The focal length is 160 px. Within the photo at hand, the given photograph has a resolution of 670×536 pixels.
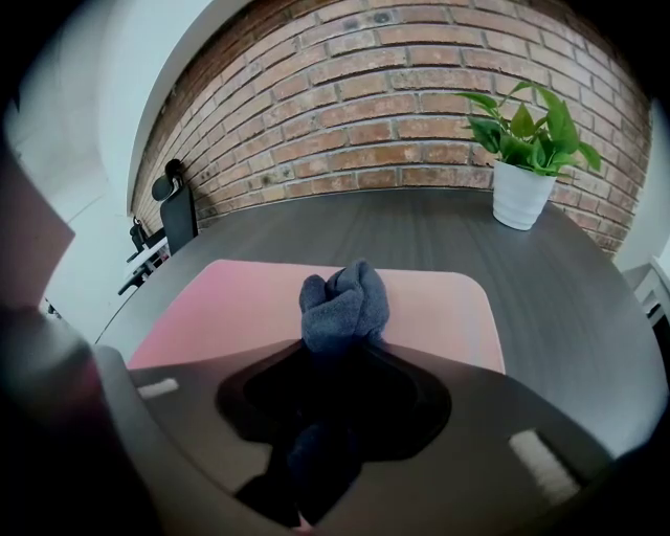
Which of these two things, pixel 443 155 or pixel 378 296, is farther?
pixel 443 155

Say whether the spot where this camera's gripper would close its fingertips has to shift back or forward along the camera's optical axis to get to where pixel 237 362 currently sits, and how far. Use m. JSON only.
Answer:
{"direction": "back", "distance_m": 0.050}

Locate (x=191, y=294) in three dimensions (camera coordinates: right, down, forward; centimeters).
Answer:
(-25.7, 6.1, 22.1)

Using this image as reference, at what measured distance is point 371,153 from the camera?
0.350 meters

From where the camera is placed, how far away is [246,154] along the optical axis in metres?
0.452

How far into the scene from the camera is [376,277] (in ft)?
0.418

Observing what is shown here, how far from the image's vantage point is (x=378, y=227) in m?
0.251

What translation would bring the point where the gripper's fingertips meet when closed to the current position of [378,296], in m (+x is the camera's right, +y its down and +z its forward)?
(0.040, -0.026, 0.009)

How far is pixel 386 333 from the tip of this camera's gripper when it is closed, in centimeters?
5.2

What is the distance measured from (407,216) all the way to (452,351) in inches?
8.92

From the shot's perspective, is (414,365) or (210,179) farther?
(210,179)

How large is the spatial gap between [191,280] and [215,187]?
0.574 meters

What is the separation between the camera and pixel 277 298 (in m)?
0.177

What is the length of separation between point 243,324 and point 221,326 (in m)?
0.035

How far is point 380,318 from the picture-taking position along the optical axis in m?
0.108

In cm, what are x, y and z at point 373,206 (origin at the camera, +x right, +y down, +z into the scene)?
(8.1, -11.4, 31.9)

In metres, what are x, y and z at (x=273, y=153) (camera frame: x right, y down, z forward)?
(-0.194, -0.340, 0.426)

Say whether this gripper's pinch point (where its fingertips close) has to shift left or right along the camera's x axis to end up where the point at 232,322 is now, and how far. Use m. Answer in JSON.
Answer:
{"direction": "left", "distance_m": 0.114}

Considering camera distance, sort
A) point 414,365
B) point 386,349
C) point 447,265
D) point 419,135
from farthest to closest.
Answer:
point 419,135 → point 447,265 → point 386,349 → point 414,365

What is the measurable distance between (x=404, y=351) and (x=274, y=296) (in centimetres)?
15.3

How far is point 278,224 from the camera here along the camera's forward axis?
362mm

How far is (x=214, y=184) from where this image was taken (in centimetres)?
59.0

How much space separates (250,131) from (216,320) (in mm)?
560

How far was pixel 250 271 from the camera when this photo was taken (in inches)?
9.19

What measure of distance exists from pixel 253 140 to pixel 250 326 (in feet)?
1.842

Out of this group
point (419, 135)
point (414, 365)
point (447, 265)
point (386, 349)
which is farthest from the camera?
point (419, 135)

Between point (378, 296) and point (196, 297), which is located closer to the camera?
point (378, 296)
